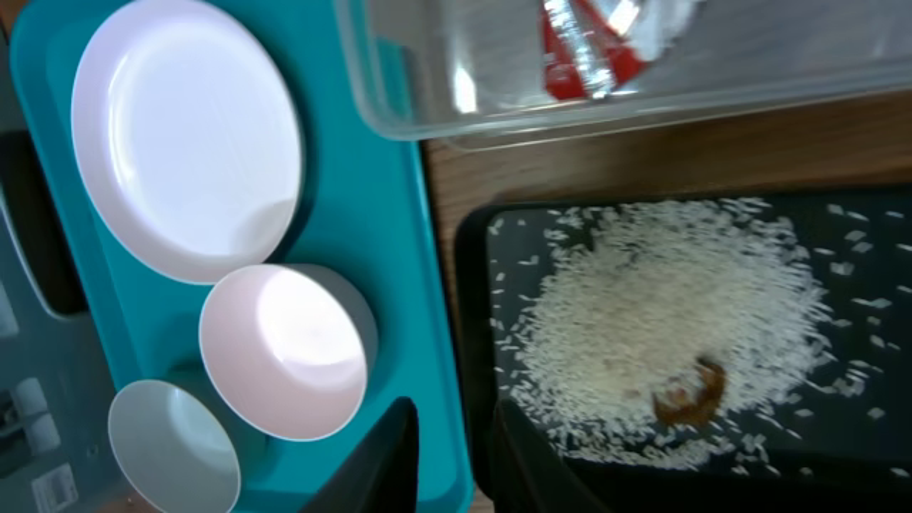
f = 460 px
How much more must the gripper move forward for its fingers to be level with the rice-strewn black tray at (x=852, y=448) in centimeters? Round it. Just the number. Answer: 12
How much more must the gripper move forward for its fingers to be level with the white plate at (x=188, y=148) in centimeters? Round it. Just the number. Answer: 25
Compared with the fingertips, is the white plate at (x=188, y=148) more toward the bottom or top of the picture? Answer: Top.
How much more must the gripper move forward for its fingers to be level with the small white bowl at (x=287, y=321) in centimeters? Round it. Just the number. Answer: 21
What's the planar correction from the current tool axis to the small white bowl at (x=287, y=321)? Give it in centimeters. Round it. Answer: left: 12 and down: 11
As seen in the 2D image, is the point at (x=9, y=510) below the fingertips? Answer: Yes.
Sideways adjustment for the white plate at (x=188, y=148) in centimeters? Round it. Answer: left: 19
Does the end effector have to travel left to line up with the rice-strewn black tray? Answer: No.
